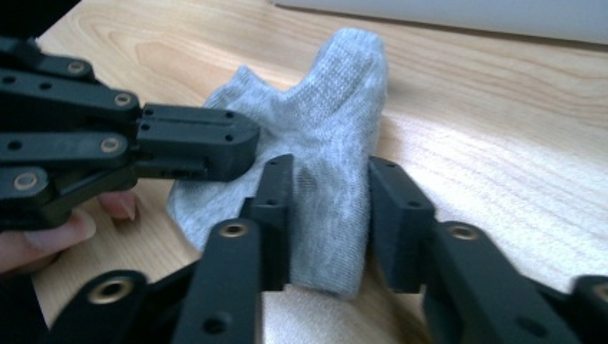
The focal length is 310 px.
> please estimate depth for the sock located at (326, 156)
(in centimeters) Format: JSON
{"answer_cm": 9.5}
> depth check: the spot at (483, 36) beyond the spot at (306, 293)? Format: JSON
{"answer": true}
> From this vantage point, how far off is the spot at (293, 119) in centimeters? Format: JSON
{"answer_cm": 10.7}
> what depth is the spot at (485, 16) at
(in centimeters) Format: JSON
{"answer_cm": 12.1}
> Is the spot at (570, 230) less than 5 cm away from where the picture was taken? Format: JSON
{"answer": false}
> The spot at (264, 254) or the spot at (499, 174), farther from camera? Format: JSON
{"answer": "spot at (499, 174)"}
